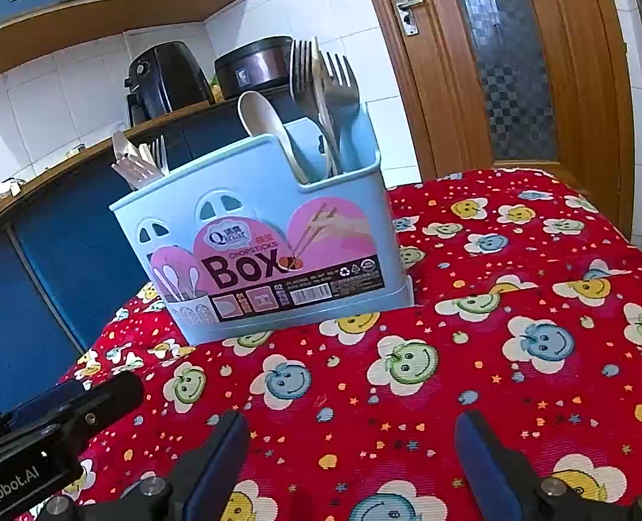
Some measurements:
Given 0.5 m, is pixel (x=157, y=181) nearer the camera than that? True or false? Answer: true
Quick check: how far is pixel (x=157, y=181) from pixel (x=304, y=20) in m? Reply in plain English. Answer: Approximately 1.410 m.
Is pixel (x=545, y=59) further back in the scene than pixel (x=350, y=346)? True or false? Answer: true
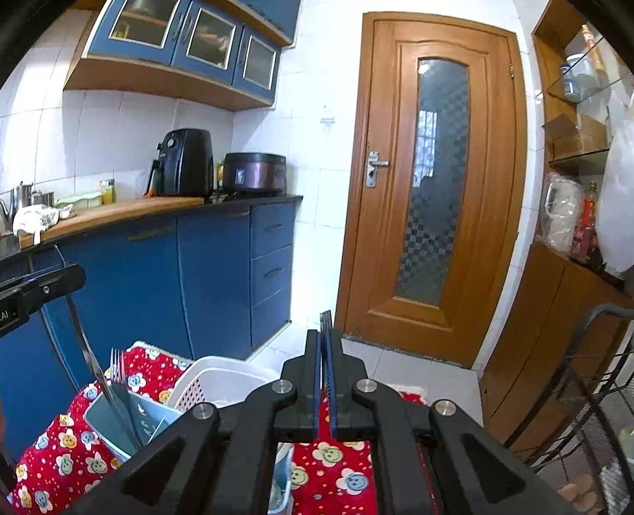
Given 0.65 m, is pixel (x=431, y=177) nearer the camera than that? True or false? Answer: false
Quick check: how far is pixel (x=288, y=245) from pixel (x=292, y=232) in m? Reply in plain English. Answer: Approximately 0.072 m.
